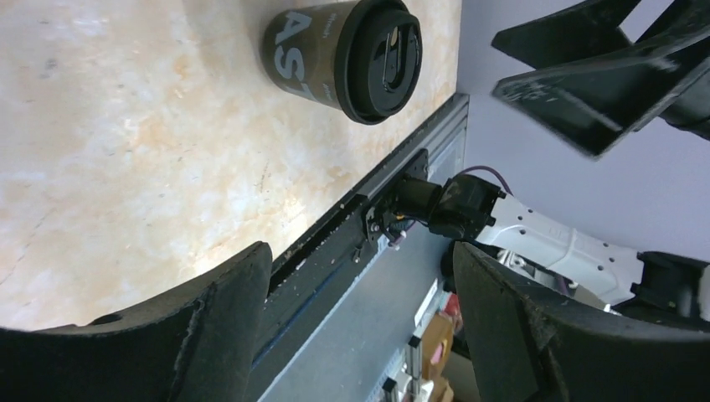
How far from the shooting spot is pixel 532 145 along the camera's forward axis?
0.75 metres

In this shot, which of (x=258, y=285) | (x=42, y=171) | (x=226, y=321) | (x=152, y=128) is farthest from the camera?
(x=152, y=128)

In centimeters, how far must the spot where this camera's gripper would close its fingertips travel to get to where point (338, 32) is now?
15.3

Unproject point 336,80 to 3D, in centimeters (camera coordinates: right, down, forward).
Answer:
(-1.6, -8.0, 23.9)

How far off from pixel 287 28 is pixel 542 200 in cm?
71.9

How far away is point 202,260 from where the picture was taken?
0.30 meters

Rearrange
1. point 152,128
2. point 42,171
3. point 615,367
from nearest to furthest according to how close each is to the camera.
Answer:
point 615,367 → point 42,171 → point 152,128

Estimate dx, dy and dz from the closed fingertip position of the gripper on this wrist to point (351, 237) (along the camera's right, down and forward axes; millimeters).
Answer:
(-14, 31, 353)

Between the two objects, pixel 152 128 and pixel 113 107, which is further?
pixel 152 128

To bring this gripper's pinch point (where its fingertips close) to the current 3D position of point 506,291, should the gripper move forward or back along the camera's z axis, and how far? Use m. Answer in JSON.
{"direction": "back", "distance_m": 0.058}

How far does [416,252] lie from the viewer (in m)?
0.75

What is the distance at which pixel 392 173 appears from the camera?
0.55 m

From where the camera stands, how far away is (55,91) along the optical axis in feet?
0.62

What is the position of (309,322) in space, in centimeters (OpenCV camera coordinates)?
(-6.7, 15.7, 46.7)

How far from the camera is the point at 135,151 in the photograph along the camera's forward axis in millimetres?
232

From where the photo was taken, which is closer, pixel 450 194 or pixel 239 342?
pixel 239 342

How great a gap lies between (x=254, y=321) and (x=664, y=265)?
52.3cm

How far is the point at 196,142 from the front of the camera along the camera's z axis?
0.27 meters

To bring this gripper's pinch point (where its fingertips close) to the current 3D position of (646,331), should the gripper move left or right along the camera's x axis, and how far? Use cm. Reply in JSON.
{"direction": "right", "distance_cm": 4.5}

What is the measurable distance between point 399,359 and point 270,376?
51.6 centimetres

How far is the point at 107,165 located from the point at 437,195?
0.41 m

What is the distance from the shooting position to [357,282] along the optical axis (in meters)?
0.55

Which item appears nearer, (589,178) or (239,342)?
(239,342)

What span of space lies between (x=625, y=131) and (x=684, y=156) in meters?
0.56

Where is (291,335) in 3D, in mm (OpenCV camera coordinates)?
(-84, 163, 439)

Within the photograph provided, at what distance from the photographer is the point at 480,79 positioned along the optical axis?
0.73 m

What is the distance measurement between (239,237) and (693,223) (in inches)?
31.49
